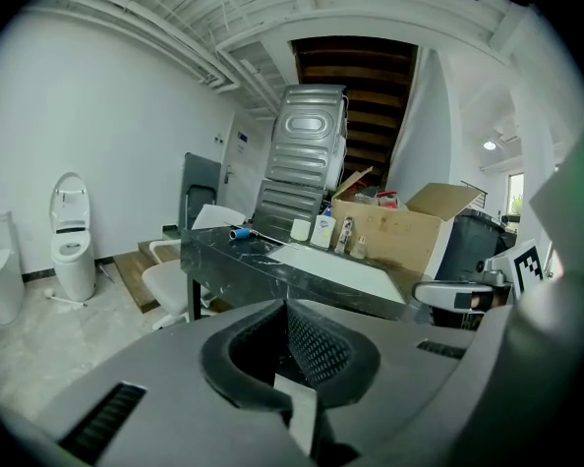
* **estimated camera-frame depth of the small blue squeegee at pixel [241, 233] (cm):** 53
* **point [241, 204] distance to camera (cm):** 319
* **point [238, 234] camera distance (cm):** 51
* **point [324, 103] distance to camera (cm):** 90
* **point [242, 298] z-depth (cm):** 37
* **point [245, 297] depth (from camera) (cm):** 37
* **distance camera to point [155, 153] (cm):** 126
